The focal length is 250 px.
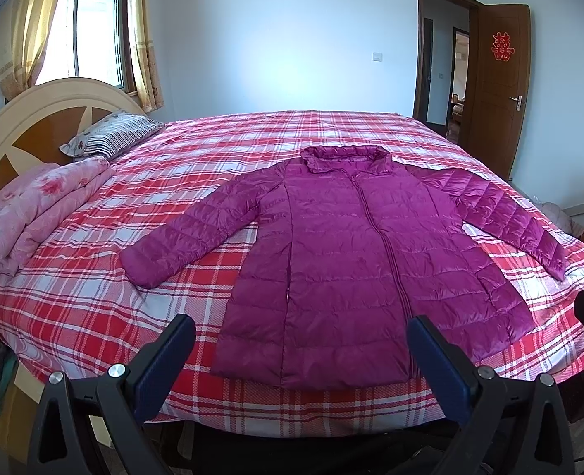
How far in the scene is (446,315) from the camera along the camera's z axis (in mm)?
286

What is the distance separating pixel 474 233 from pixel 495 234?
0.168ft

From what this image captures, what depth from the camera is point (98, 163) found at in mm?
723

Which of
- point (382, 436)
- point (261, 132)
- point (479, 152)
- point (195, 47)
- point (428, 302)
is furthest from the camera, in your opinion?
point (479, 152)

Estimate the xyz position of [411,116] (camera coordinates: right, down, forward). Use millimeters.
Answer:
(1250, -1296, 2265)

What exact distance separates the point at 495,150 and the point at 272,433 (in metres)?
2.885

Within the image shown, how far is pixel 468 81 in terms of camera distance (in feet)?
6.541

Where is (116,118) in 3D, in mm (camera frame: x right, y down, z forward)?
(-1047, -705, 1122)

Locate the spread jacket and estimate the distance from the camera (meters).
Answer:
(355, 285), 0.333 meters

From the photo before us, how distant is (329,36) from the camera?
181.4cm

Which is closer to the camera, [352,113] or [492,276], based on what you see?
[492,276]

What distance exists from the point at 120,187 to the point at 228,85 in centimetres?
192.2

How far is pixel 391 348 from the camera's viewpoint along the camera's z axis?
0.266 metres

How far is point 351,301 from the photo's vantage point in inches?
12.45

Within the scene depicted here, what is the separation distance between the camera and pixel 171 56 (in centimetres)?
183.0

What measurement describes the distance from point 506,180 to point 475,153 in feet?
1.879

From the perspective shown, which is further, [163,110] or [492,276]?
[163,110]

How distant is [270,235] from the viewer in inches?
16.76
